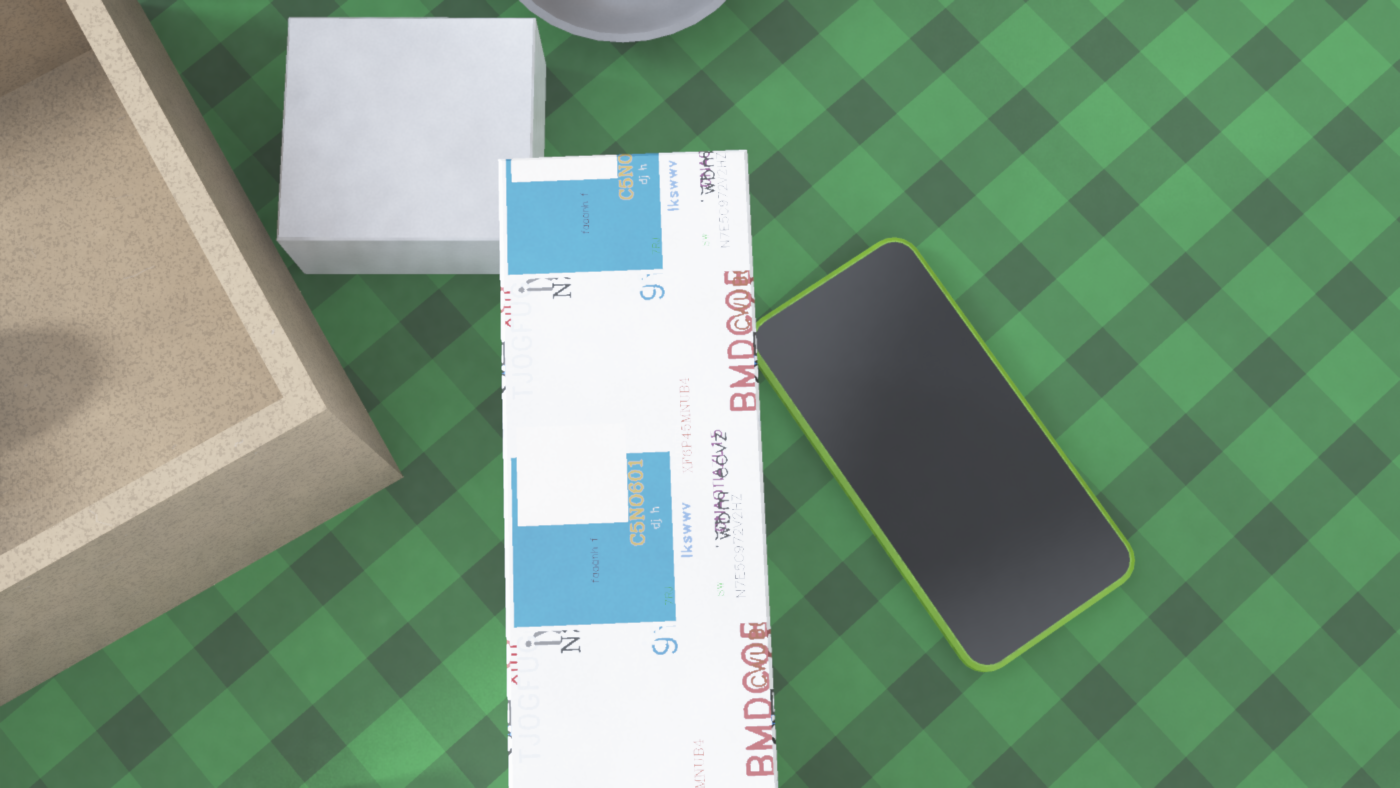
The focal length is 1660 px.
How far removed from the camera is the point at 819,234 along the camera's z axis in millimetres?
584

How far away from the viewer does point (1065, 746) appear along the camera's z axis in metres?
0.55

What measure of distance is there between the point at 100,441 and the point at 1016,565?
0.31 meters

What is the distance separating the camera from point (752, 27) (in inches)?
23.59

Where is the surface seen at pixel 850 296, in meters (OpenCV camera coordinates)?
(0.052, -0.033, 0.570)

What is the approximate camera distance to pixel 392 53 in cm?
55.3

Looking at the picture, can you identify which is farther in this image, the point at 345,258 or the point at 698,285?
the point at 345,258

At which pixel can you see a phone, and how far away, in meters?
(941,454), 0.559 meters

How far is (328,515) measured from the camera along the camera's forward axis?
0.56 metres

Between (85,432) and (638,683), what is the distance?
0.954 feet

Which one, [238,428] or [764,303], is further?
[764,303]

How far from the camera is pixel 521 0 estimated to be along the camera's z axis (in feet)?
1.90

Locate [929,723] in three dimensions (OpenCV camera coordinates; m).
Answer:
(0.076, 0.109, 0.550)

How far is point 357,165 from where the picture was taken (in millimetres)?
545

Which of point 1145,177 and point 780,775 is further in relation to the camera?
point 1145,177

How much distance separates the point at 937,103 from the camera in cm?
59.3

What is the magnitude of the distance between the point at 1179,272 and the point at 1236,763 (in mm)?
168

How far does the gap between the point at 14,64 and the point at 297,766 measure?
261 mm
